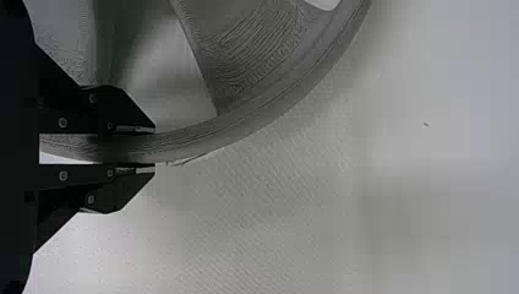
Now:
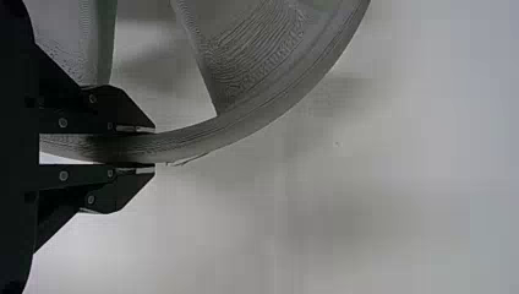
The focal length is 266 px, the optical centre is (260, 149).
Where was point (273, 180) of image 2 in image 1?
[343, 183]
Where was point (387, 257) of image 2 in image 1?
out of view
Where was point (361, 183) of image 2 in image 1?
[472, 179]
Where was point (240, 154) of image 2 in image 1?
[294, 149]
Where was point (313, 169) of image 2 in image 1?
[400, 164]
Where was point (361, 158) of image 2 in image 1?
[469, 144]
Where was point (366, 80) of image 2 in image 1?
[467, 31]
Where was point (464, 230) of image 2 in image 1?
out of view
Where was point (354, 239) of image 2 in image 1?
[468, 262]
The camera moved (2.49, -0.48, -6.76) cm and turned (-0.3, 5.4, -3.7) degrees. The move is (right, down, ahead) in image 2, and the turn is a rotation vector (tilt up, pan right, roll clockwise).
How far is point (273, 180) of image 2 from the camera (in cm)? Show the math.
In image 1: (343, 183)
Lens distortion: small
With the camera's turn undone = (343, 183) rotated by (0.3, -5.4, 3.7) degrees = (314, 185)
Disparity in x = 314 − 273 = 41 px
Pixels from centre = 314 − 260 = 54 px
Depth = (focal length × move right − pixels from centre × move ahead) ÷ disparity = (266 × 2.49 − 54 × (-6.76)) ÷ 41 = (662.34 − (-365.04)) ÷ 41 = 1027.38 ÷ 41 = 25.1 cm
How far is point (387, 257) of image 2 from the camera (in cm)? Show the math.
In image 1: out of view, so can't triangulate
Depth ≈ 25.1 cm
